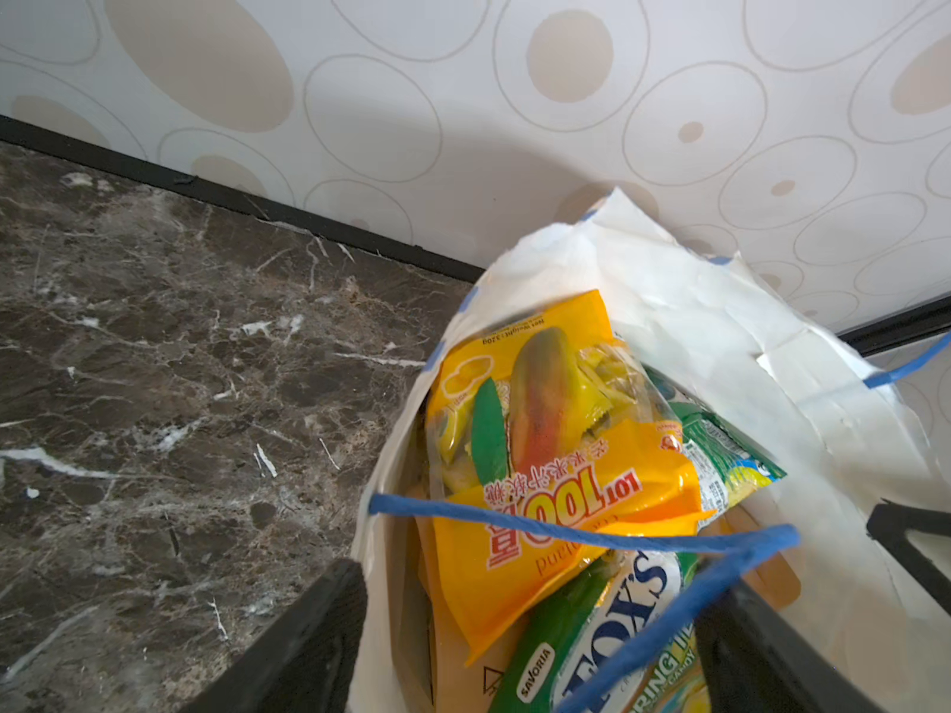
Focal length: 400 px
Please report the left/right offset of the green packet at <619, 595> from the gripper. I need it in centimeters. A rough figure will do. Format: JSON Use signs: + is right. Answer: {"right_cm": 5}
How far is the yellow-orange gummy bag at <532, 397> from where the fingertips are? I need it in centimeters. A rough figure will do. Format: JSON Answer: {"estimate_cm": 10}
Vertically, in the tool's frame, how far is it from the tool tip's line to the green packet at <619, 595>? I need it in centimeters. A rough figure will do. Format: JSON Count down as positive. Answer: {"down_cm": 10}
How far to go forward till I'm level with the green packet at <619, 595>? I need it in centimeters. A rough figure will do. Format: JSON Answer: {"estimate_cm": 7}
